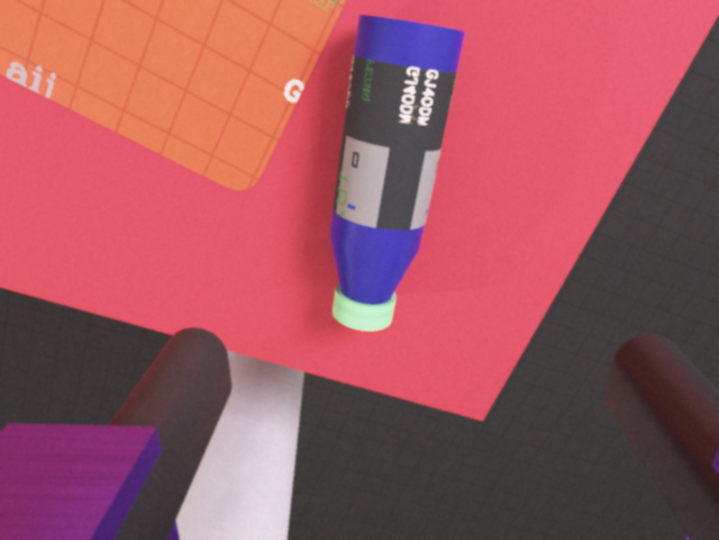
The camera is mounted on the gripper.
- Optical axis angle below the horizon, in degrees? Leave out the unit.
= 65
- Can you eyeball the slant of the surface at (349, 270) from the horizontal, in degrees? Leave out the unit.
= 41
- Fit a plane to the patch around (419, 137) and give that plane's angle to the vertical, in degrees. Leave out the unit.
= 67
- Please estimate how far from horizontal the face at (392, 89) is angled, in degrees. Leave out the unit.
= 15
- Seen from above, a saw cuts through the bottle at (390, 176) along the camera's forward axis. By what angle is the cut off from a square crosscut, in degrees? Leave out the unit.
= 82
